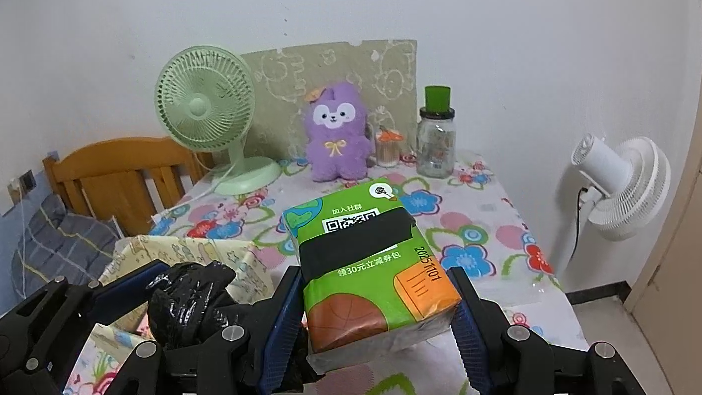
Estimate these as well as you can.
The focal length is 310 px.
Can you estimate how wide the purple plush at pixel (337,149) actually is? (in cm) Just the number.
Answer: 13
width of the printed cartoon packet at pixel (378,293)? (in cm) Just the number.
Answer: 5
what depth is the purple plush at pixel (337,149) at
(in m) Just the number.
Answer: 0.62
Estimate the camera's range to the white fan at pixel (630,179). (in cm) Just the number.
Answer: 55
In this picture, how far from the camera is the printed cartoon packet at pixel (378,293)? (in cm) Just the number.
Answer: 10
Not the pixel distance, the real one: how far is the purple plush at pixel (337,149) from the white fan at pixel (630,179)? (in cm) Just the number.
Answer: 70
